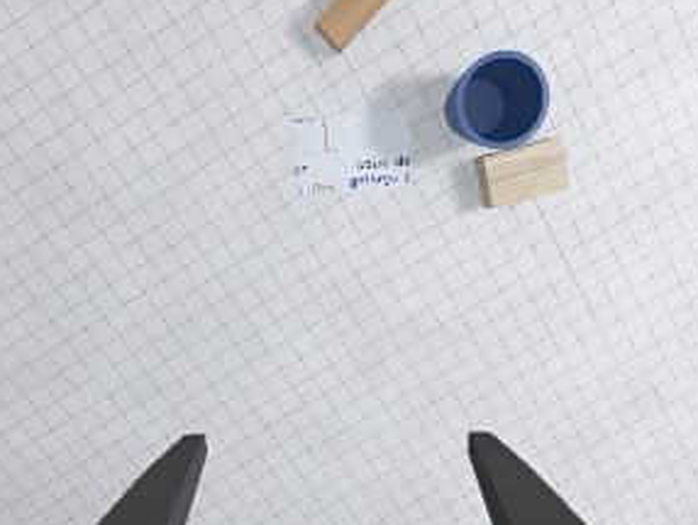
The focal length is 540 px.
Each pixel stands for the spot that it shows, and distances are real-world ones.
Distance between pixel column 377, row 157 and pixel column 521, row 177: 105 mm
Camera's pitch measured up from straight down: 12 degrees
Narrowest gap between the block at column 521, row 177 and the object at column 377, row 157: 48 mm
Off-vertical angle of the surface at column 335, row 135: 90 degrees
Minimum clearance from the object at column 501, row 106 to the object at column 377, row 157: 26 mm
